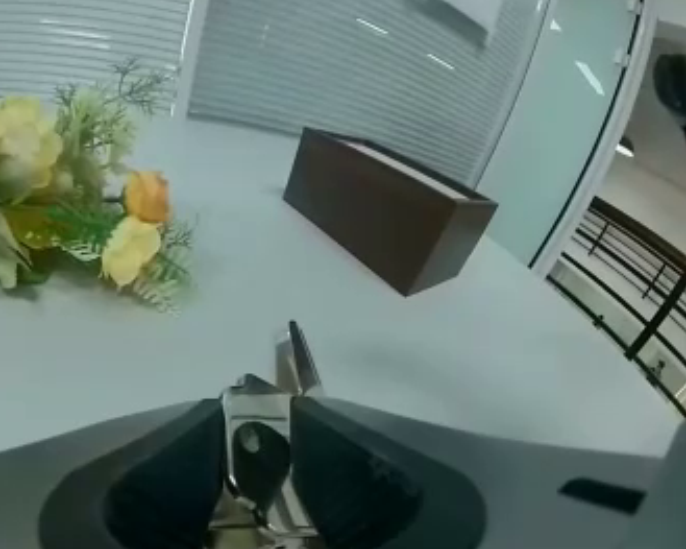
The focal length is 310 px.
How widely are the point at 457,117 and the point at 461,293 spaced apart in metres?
0.886

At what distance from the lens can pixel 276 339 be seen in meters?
0.192

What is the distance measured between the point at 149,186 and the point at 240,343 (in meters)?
0.107

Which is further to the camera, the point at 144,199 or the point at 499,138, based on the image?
the point at 499,138

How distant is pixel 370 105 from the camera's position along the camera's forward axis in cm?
84.1

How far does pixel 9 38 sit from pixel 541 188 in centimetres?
209.8

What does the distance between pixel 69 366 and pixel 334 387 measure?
5.63 inches

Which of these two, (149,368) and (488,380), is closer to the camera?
(149,368)

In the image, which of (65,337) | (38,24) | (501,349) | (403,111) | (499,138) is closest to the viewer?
(65,337)

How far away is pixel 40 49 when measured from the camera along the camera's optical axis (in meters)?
0.367

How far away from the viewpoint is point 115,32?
0.439 meters

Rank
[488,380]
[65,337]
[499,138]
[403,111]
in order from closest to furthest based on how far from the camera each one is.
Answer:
[65,337] → [488,380] → [403,111] → [499,138]

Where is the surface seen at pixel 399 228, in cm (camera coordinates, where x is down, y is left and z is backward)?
(-4.1, -5.1, -28.9)

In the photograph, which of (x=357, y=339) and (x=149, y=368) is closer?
(x=149, y=368)

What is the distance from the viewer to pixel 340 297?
257mm

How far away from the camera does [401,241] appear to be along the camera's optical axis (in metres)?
0.289

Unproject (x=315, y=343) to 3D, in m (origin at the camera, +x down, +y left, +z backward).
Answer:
(0.045, 0.017, -0.203)

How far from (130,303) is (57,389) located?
0.069 metres

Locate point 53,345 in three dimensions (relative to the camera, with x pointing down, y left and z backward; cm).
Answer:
(4.1, 14.3, -11.5)

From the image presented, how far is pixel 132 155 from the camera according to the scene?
34.4cm

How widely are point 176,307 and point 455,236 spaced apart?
9.59 inches

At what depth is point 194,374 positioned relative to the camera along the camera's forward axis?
146mm

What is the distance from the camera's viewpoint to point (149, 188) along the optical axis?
14.8 cm
